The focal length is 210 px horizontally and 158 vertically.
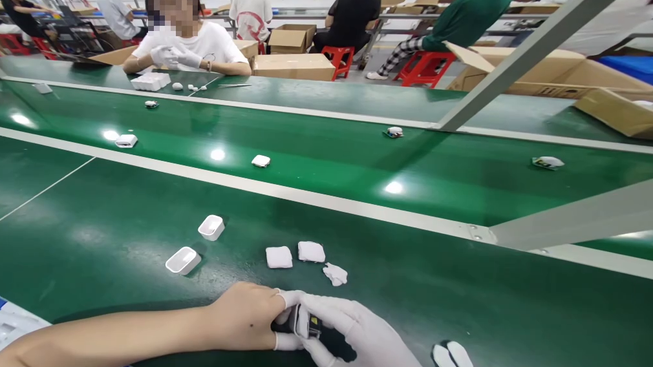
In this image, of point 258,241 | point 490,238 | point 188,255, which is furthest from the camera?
point 490,238

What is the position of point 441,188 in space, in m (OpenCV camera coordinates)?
(0.228, 0.012, 0.580)

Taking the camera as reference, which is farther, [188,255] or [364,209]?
[364,209]

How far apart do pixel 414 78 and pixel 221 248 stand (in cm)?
310.9

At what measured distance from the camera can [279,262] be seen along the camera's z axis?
1.046ft

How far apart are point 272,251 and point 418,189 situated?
37.3cm

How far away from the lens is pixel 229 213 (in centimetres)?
36.2

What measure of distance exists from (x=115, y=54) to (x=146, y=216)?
178.8 centimetres

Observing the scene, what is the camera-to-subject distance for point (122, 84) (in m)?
0.647

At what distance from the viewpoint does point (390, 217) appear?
0.470 m

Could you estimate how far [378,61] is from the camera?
4125mm

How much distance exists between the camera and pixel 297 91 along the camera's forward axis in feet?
2.661

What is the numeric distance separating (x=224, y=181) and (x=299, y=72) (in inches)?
48.17

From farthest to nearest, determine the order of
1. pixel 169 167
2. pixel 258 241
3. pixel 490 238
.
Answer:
pixel 490 238 > pixel 169 167 > pixel 258 241

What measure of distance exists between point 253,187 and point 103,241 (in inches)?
12.22

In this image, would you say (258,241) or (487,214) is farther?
(487,214)

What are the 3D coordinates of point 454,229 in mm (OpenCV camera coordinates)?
(209, 108, 492)

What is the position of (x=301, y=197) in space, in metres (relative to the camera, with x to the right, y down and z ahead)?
(-0.051, 0.040, 0.438)

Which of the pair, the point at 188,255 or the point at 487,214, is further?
the point at 487,214

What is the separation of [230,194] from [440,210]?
0.419m

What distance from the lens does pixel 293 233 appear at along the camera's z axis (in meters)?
0.375

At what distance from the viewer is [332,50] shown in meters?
2.399

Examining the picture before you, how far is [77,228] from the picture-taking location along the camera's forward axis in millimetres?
247
